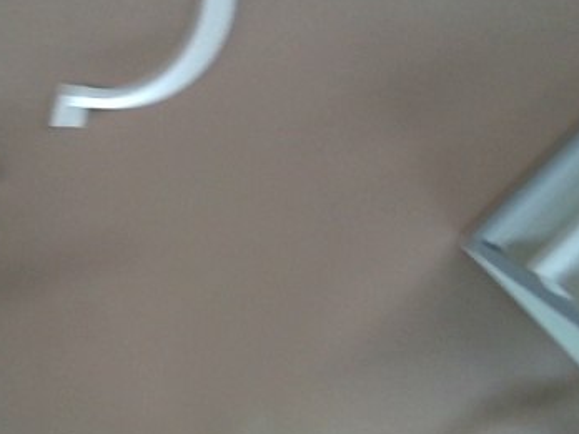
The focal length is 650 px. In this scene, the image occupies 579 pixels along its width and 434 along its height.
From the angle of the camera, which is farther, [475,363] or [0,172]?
[475,363]

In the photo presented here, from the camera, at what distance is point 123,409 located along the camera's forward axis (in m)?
0.56

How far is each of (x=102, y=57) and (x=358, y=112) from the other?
0.20 m

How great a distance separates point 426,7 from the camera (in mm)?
501

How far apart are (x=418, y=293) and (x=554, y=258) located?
130 millimetres

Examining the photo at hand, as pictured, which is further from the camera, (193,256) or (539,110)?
(539,110)

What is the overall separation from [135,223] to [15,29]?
0.17 meters

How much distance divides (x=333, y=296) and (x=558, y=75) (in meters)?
0.26

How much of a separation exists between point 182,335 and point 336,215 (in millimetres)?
166

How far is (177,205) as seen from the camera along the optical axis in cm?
50.0

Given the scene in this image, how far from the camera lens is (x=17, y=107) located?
1.423 ft

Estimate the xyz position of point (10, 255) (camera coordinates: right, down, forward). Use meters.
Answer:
(-0.214, 0.029, 0.472)

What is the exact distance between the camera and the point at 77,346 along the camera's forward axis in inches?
20.50

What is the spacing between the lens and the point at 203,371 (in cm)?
56.9

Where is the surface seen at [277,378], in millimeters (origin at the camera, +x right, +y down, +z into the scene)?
(-13, 150, 597)

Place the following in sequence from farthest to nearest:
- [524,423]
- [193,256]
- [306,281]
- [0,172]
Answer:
[524,423] → [306,281] → [193,256] → [0,172]

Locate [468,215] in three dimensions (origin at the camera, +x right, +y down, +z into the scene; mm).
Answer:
(154, -1, 590)

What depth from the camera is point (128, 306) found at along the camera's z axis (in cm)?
52.1

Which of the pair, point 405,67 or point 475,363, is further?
point 475,363

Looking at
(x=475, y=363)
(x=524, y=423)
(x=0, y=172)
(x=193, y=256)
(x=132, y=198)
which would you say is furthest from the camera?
(x=524, y=423)

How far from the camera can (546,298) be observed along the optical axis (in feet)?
1.62

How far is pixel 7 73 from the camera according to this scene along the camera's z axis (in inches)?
16.66

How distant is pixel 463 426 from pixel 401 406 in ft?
0.28
